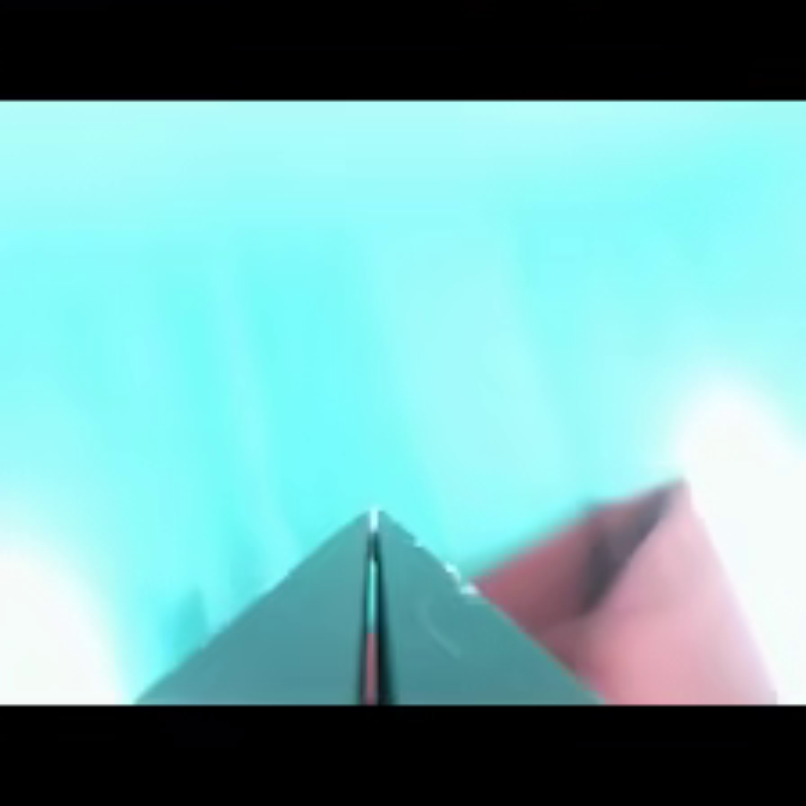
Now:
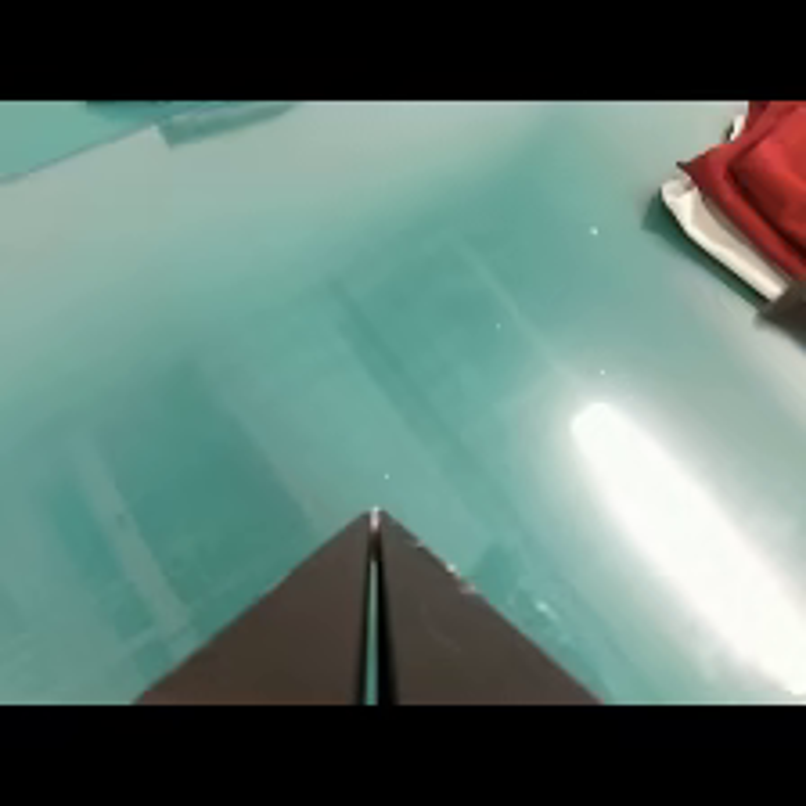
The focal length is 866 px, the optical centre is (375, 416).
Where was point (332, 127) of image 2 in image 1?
out of view
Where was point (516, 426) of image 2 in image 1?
out of view
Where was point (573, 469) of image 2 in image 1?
out of view
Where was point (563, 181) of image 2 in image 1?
out of view
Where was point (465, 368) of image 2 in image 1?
out of view
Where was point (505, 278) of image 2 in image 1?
out of view
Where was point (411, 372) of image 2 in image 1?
out of view
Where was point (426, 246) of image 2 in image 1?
out of view
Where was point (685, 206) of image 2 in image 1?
out of view
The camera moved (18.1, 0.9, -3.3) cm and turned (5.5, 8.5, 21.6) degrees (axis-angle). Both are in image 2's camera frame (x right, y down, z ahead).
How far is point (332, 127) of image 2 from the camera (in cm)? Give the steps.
Match in image 1: out of view, so can't triangulate
Depth ≈ 73.8 cm
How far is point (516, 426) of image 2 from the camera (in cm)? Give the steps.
Match in image 1: out of view, so can't triangulate
Depth ≈ 61.2 cm
